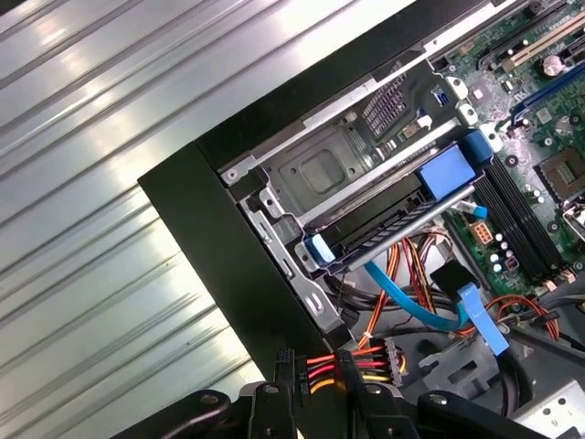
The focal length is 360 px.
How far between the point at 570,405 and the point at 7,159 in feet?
1.600

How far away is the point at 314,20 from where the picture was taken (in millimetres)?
360

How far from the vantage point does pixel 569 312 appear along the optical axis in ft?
1.148

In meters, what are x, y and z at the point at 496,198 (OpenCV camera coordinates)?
(0.190, -0.024, 0.335)

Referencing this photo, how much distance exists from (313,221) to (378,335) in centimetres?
19.0

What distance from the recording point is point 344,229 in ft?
0.663

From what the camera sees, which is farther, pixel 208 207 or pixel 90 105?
pixel 90 105

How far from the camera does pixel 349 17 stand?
36.2 cm

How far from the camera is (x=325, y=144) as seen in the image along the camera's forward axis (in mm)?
353

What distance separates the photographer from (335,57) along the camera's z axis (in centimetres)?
18.3

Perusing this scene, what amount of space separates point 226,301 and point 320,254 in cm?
5.4

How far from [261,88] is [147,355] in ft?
0.940

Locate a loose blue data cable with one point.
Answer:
(411,306)

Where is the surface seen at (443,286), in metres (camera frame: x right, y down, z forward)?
(0.065, 0.027, 0.155)

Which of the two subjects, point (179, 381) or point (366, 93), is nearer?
point (366, 93)

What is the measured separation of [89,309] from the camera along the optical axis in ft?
1.157

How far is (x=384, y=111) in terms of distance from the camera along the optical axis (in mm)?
287

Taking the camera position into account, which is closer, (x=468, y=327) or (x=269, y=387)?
(x=269, y=387)
